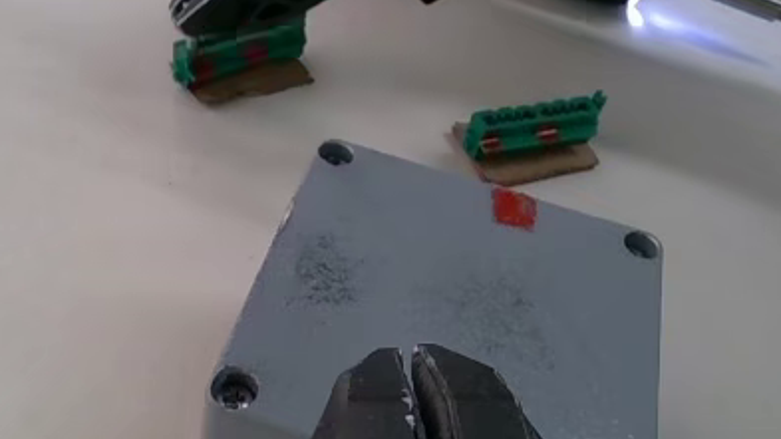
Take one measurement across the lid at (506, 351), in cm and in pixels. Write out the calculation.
Physical size ≈ 7.9 cm
Endpoints: (226, 341), (659, 357)
Size in pixels = √((659 − 226)² + (357 − 341)²) = 433 px
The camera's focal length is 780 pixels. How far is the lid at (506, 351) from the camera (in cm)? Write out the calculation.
Distance from the camera = focal length × physical size / size in pixels = 780 × 7.9 / 433 = 14.2 cm
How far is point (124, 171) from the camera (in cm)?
22.0
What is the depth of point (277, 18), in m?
0.24
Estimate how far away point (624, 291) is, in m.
0.15
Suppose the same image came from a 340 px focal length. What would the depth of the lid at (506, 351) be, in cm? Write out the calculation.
Distance from the camera = focal length × physical size / size in pixels = 340 × 7.9 / 433 = 6.2 cm
